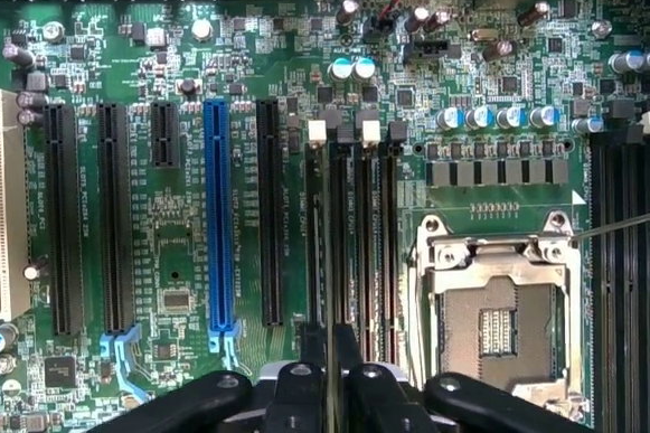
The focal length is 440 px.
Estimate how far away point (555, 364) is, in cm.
18.8
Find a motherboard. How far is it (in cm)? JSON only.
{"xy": [181, 276], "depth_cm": 18.0}
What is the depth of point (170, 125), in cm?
17.1
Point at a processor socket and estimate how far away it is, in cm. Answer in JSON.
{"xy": [498, 321], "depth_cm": 18.6}
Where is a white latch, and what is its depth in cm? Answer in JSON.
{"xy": [318, 132], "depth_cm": 16.3}
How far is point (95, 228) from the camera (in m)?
0.176
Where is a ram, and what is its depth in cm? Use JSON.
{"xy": [327, 253], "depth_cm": 18.0}
